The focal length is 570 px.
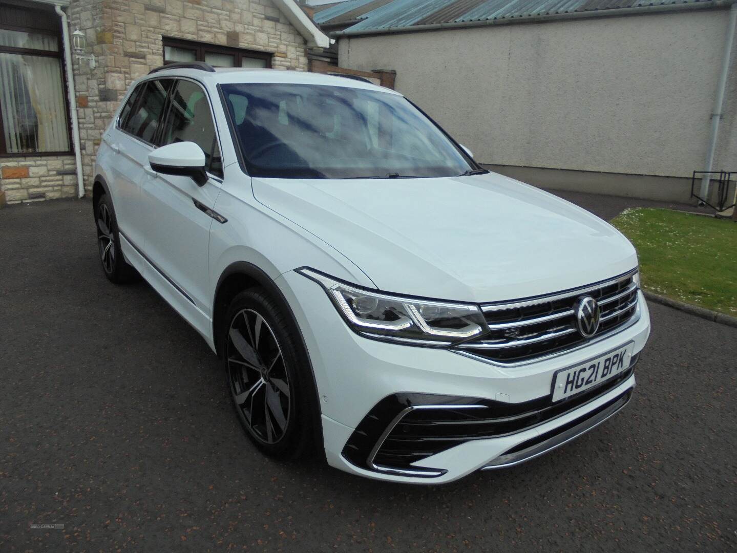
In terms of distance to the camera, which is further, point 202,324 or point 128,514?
point 202,324

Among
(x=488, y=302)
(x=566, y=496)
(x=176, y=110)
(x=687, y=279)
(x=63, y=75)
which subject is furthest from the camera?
(x=63, y=75)

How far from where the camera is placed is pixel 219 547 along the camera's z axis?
219 cm

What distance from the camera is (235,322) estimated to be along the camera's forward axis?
278 cm

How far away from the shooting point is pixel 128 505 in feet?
7.81

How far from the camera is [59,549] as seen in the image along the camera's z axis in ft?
6.97

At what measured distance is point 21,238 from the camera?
7.05m

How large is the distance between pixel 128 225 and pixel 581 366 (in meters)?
3.44

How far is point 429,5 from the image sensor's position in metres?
17.3

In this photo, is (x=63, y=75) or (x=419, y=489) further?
(x=63, y=75)

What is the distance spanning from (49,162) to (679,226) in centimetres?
1071

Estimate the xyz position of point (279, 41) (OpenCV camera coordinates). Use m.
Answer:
(-1.81, -4.76, 11.51)

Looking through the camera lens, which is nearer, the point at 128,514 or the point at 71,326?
the point at 128,514

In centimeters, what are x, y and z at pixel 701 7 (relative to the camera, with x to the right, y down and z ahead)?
(664, -536, 1131)

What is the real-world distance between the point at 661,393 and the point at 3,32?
1060cm

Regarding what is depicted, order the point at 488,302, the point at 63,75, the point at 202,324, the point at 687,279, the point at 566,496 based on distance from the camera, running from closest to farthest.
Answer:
the point at 488,302, the point at 566,496, the point at 202,324, the point at 687,279, the point at 63,75

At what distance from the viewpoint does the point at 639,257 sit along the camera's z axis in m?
6.75

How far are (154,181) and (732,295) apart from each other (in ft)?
17.4

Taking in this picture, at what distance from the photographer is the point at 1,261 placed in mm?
5984

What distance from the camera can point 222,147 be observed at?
3068 millimetres

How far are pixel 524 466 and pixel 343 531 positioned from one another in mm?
984

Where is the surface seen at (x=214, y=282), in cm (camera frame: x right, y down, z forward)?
(-79, 3, 291)

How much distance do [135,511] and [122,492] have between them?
159mm
